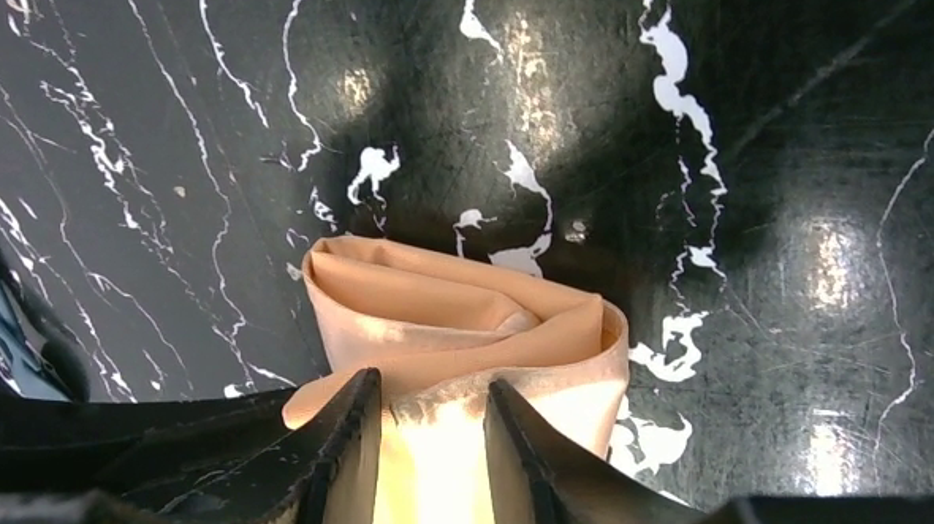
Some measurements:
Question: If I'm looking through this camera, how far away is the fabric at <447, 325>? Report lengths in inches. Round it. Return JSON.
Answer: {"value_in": 6}

